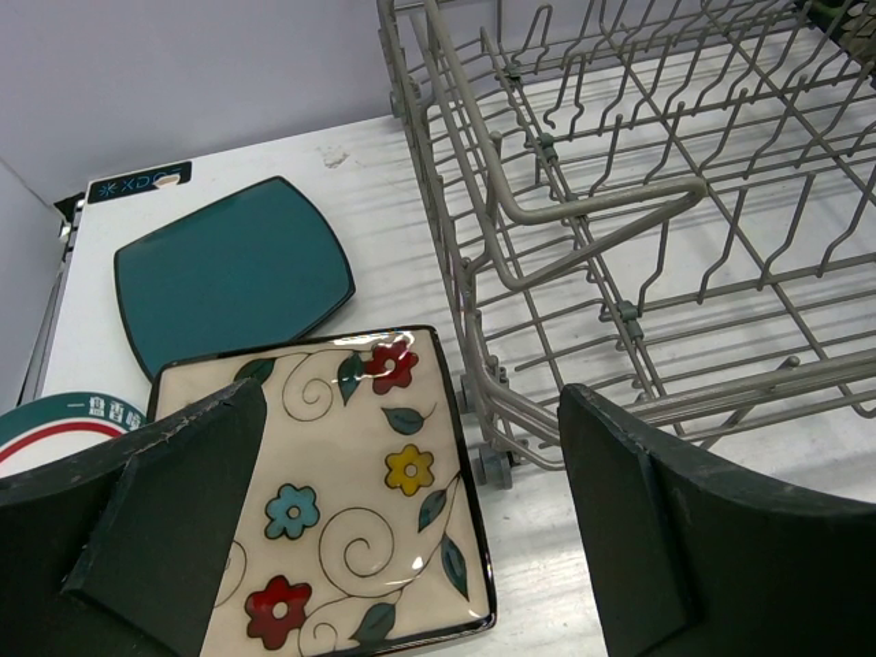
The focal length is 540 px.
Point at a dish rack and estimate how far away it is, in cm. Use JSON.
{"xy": [664, 294], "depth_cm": 40.8}
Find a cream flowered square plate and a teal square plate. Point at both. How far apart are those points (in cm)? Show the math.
Cream flowered square plate: at (360, 557), depth ≈ 32.4 cm
Teal square plate: at (251, 270), depth ≈ 45.4 cm
Offset across the image ≈ 21.8 cm
Depth offset = 45.4 - 32.4 = 13.0 cm
Total distance = sqrt(offset across the image^2 + depth offset^2) = sqrt(21.8^2 + 13.0^2) = 25.4 cm
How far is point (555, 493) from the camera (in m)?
0.344
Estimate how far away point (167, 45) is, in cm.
47.8
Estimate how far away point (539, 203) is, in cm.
46.4
